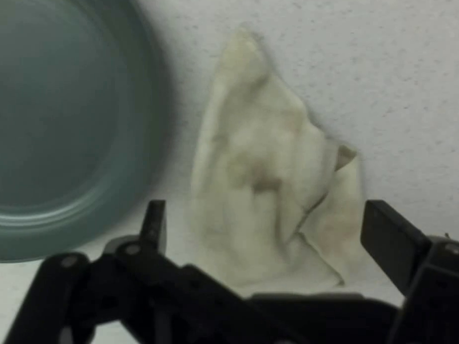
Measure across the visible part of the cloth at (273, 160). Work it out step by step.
Physical span ~ 13.4 cm
Edges: (193, 162), (360, 158)
Span in pixels = sqrt((360 - 193)**2 + (162 - 158)**2) = 167 px
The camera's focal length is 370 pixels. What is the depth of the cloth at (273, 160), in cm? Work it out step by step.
Depth = focal length * physical span / span in pixels = 370 * 13.4 / 167 = 29.7 cm
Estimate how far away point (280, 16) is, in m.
0.265
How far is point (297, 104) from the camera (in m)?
0.282
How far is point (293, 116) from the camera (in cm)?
28.4
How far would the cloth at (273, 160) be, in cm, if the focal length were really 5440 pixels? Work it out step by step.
Depth = focal length * physical span / span in pixels = 5440 * 13.4 / 167 = 436.5 cm
